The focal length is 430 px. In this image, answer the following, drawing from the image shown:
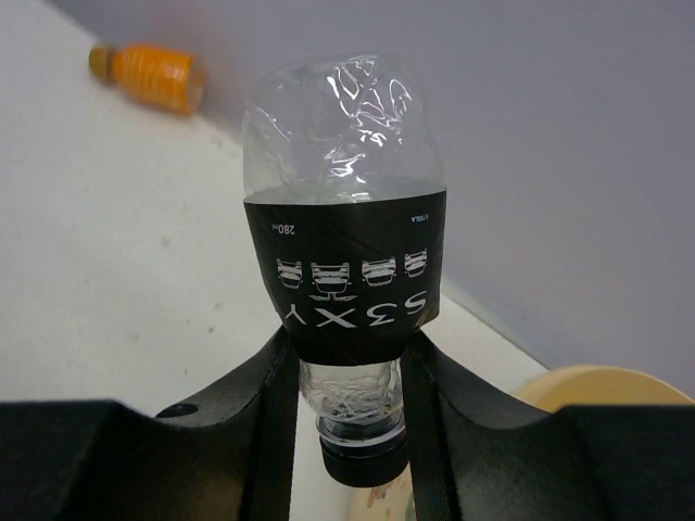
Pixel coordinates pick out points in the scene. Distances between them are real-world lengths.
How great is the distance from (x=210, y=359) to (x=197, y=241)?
0.469ft

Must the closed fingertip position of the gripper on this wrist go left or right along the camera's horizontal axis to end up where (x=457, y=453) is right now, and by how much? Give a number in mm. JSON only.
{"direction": "right", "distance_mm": 18}

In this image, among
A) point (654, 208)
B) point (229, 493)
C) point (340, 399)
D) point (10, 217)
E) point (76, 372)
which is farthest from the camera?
point (10, 217)

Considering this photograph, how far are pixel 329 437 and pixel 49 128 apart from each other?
1.834 feet

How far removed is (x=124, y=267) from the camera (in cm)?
46.2

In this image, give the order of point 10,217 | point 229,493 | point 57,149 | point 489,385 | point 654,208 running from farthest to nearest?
point 57,149
point 10,217
point 654,208
point 489,385
point 229,493

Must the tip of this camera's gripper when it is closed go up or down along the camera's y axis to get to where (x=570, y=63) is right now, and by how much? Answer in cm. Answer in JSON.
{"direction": "up", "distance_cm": 17.3}

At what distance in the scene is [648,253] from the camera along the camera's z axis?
1.340 feet

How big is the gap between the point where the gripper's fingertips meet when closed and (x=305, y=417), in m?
0.339

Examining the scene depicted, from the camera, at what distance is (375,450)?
141mm

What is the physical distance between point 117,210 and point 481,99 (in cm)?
41.0

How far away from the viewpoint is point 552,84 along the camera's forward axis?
338 mm

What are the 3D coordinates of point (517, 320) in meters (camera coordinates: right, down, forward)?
(0.218, 0.072, 0.577)

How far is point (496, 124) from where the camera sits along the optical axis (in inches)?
15.10

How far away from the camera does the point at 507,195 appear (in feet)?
1.421

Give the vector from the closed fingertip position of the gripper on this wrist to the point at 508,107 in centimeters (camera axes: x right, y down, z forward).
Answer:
(13.3, -15.6, 21.8)

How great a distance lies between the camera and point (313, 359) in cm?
11.7

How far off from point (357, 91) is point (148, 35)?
48.1 cm

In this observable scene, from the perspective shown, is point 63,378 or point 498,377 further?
point 498,377

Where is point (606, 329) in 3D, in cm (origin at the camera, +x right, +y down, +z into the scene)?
(30.2, 7.5, 51.1)

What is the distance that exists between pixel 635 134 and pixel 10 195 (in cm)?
61.1

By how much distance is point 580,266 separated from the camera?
18.00 inches

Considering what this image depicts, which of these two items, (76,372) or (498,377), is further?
(498,377)

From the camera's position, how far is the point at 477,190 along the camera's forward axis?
0.446 m

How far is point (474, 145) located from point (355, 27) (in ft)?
0.502

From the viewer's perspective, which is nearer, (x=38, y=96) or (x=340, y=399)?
(x=340, y=399)

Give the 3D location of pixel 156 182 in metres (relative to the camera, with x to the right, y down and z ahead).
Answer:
(-0.244, -0.103, 0.520)
